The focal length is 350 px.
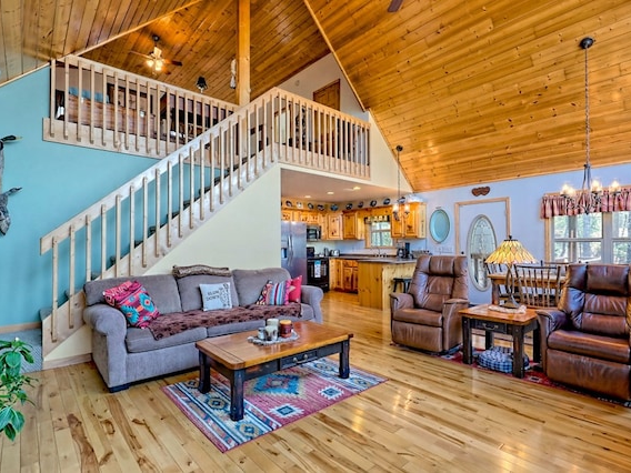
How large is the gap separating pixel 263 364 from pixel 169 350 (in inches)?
45.1

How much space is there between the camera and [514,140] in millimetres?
5423

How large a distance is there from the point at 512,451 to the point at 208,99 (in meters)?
5.54

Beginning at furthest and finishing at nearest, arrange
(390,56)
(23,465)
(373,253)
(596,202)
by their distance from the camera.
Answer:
1. (373,253)
2. (390,56)
3. (596,202)
4. (23,465)

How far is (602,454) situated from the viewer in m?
2.10

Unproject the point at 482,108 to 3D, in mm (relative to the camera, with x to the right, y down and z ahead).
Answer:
(2515, -1930, 5246)

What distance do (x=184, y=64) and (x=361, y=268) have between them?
5.79 metres

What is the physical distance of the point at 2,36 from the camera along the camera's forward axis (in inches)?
126

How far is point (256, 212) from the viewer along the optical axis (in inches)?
197

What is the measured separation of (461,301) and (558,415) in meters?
1.50

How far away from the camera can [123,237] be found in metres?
4.76

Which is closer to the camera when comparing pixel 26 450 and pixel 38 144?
pixel 26 450

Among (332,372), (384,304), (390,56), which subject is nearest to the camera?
(332,372)

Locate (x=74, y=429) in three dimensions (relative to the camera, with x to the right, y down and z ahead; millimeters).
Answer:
(-1645, 1319, 2396)

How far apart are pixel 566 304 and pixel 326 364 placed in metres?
2.43

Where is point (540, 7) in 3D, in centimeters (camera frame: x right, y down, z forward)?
(254, -259, 394)

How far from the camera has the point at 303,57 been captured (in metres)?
7.85

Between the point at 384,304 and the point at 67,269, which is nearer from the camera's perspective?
the point at 67,269

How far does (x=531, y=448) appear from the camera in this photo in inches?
85.6

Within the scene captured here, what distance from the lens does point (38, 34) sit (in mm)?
3554

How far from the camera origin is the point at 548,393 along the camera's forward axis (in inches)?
115

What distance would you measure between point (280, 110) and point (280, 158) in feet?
2.47

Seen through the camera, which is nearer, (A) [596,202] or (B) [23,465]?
(B) [23,465]
